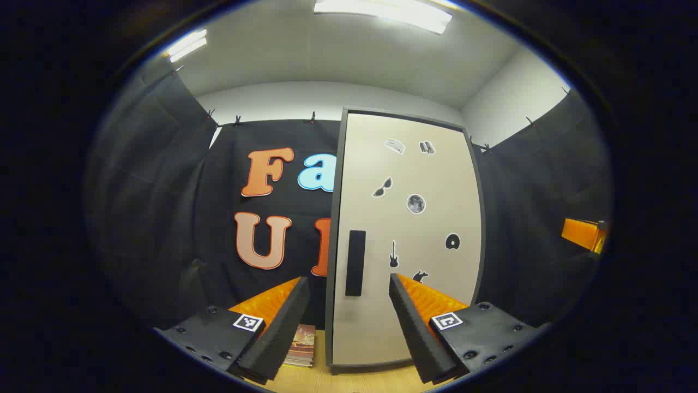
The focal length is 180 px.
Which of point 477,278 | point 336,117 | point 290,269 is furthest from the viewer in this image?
point 336,117

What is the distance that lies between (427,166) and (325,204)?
52.3cm

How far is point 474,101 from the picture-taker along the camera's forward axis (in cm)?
148.2

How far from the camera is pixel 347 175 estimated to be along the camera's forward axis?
37.2 centimetres

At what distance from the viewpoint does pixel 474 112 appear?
157.5cm

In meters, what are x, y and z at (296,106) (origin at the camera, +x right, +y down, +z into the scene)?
(-0.483, -0.984, 1.386)

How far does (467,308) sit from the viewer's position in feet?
0.217

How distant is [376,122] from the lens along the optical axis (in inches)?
16.34

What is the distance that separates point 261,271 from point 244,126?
1009 millimetres

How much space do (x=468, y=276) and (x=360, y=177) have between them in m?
0.391

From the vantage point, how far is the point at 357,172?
37.4 centimetres

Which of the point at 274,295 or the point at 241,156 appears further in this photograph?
the point at 241,156

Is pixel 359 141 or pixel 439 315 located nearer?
pixel 439 315

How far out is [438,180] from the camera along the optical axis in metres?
0.377

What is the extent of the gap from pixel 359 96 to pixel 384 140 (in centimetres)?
150.4

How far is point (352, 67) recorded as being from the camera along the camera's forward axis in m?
1.374

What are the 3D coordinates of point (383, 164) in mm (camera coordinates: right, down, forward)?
(79, -85, 380)

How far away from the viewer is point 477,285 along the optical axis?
0.305 m

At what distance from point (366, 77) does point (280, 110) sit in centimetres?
105.6

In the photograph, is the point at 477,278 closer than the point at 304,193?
Yes

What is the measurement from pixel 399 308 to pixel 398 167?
0.335 meters

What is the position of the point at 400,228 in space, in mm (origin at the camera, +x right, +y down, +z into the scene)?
(109, 73, 345)

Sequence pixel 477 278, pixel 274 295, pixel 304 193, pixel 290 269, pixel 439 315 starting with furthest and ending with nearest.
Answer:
1. pixel 304 193
2. pixel 290 269
3. pixel 477 278
4. pixel 274 295
5. pixel 439 315
